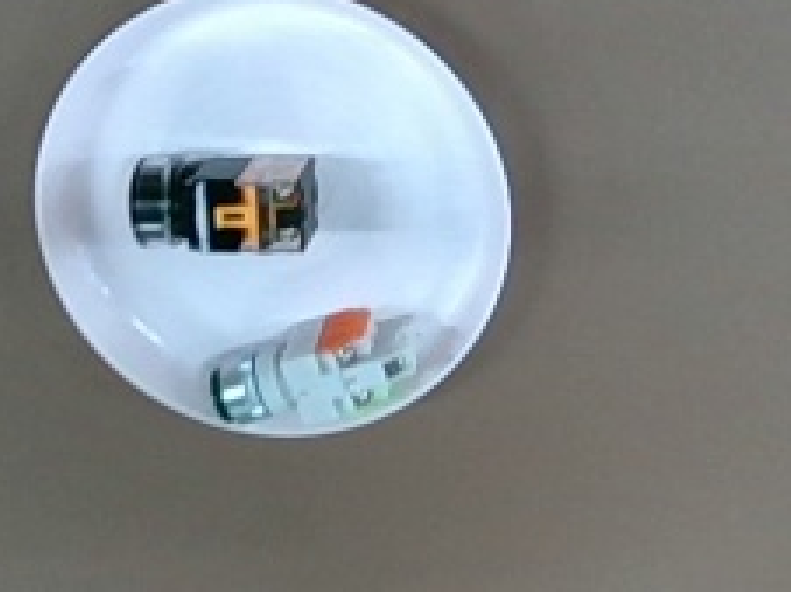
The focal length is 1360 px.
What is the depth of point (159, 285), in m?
0.546
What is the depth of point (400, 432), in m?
0.568
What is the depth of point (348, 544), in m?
0.587
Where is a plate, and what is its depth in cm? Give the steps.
Location: (246, 68)
Endpoints: (36, 210), (509, 210)
Size in pixels = 509 − 36 = 473 px
Actual size ≈ 18.4 cm
Depth = focal length × actual size / size in pixels = 1360 × 18.4 / 473 = 52.9 cm
